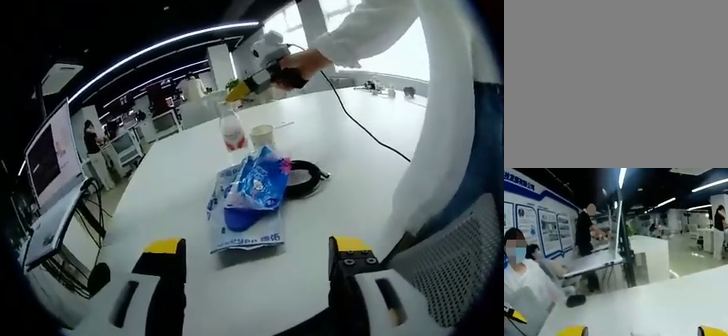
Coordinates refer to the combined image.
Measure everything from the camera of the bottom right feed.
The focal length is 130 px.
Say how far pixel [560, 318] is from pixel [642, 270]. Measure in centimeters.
I'd say 174.2 cm.
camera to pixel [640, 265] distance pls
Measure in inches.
I'd estimate 79.9 in.
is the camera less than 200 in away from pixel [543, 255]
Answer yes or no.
Yes.
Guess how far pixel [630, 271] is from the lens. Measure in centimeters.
It's 71.2 cm away.
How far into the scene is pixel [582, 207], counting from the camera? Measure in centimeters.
Its depth is about 591.8 cm.
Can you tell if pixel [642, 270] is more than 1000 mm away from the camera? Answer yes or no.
Yes.
